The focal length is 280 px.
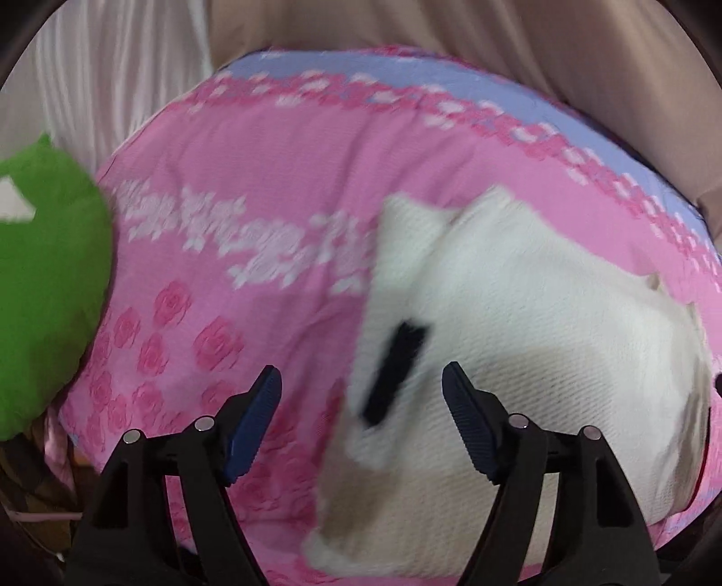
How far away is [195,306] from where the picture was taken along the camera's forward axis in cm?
15.2

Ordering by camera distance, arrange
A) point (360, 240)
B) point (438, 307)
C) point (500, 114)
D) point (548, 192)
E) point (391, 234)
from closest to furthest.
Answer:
point (438, 307) < point (391, 234) < point (360, 240) < point (548, 192) < point (500, 114)

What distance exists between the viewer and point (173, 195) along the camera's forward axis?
0.189 m

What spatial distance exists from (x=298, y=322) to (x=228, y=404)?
0.085 metres

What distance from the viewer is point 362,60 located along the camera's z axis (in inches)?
13.21

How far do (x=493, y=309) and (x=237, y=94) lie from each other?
0.413 meters

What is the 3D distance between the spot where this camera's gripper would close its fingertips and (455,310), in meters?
0.054

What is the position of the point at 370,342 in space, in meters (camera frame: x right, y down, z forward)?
(0.003, 0.021, 0.127)

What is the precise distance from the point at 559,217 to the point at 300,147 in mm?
254

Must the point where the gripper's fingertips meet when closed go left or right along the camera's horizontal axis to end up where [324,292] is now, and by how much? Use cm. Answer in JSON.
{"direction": "left", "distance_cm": 2.3}

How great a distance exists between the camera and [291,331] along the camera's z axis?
15.9cm

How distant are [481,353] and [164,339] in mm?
181

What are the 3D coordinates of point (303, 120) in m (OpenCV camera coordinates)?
(-0.063, -0.187, 0.247)

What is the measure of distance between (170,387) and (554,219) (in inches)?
12.95

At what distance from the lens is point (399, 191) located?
0.675 feet

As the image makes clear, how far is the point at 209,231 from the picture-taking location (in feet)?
0.569

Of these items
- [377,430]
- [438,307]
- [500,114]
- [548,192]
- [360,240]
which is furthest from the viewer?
[500,114]

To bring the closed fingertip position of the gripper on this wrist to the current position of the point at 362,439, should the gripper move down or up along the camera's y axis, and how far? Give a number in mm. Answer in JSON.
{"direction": "down", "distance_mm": 29}

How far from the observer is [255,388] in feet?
0.295

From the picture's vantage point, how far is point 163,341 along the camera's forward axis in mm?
139

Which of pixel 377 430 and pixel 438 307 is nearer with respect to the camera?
pixel 377 430

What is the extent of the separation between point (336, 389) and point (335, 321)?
0.130ft

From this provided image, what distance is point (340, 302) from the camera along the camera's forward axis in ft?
0.549

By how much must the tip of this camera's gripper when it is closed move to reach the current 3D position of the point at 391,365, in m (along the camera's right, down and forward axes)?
(0.013, -0.004, -0.011)

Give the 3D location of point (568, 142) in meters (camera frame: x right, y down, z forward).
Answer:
(0.304, -0.227, 0.275)

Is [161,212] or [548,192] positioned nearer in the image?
[161,212]

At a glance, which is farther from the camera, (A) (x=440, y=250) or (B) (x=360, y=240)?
(B) (x=360, y=240)
